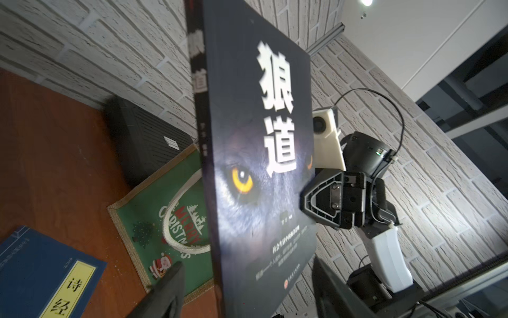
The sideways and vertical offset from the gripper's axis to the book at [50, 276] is 0.29 m to the left and 0.16 m down.
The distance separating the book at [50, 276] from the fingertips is 0.35 m.
